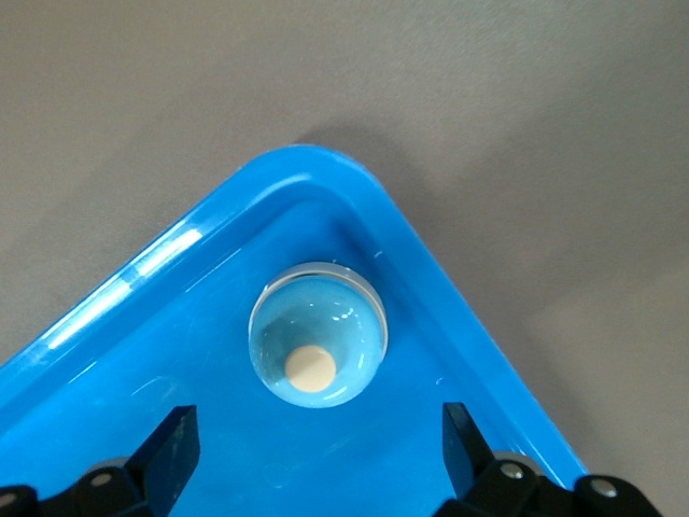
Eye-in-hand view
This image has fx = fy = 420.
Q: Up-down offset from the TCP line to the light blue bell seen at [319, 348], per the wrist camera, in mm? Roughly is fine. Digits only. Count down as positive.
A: -26
